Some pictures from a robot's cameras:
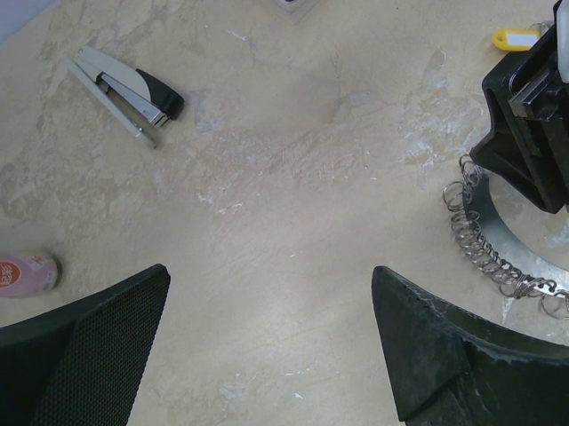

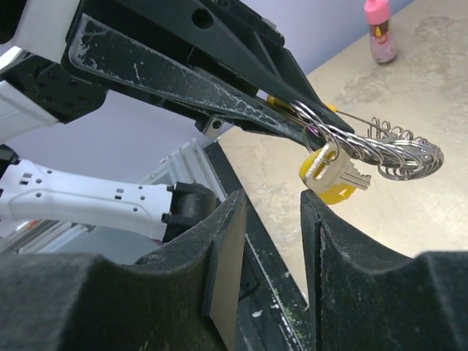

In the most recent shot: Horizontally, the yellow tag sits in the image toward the right.
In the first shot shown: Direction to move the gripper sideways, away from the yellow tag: left.
